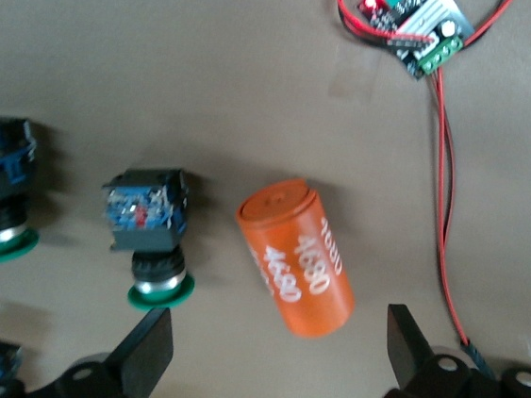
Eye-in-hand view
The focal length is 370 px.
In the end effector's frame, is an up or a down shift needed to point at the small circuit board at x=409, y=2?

Up

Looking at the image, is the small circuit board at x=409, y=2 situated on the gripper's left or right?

Right

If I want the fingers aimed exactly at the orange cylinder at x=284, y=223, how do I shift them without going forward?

Right: 0.000m, up: 0.037m

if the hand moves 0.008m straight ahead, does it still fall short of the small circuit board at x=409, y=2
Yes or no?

Yes

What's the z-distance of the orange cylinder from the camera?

Roughly 0.182m

